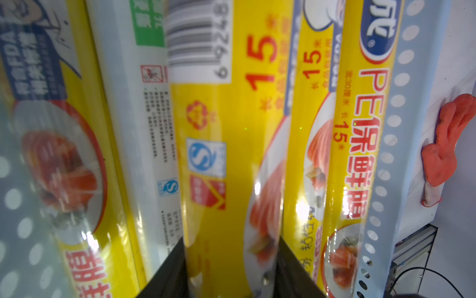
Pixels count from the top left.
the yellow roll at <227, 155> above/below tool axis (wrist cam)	Up: 0.062m.
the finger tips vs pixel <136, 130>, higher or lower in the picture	Lower.
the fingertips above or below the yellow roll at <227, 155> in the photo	Below.
